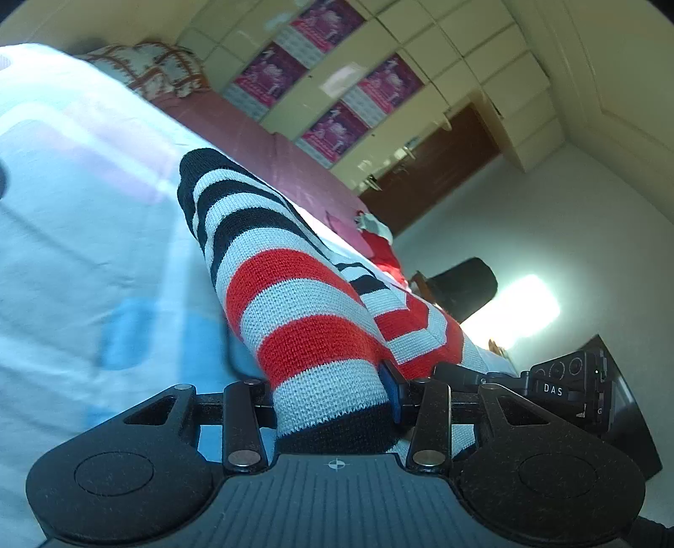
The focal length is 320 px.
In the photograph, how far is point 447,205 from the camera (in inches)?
142.76

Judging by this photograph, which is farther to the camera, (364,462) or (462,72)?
(462,72)

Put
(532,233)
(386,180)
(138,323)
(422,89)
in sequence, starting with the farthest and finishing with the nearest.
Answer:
(386,180), (532,233), (422,89), (138,323)

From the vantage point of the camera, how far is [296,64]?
1.847 m

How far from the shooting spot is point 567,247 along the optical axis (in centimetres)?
243.0

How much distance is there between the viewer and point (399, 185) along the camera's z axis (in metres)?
3.382

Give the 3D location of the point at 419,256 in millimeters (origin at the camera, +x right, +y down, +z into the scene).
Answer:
(952, -466, 3663)

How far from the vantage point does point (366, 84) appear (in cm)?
207.0

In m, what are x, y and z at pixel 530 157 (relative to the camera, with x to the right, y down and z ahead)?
(2.159, -1.562, 2.821)

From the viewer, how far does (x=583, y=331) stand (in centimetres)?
210.2

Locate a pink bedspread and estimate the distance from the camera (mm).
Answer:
(270, 165), 1390 mm

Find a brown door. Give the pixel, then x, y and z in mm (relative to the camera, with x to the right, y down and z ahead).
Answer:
[434, 169], at (1090, -1454, 3297)

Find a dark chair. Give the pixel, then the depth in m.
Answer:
(464, 287), 2.907 m

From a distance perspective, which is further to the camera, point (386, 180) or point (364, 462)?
point (386, 180)

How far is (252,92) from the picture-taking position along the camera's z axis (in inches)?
75.93

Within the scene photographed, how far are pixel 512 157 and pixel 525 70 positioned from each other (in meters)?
1.135

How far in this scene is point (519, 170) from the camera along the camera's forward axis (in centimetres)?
305.5

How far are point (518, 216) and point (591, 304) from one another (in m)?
1.264

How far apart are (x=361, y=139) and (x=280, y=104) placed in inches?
29.70

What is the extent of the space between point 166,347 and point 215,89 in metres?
2.383
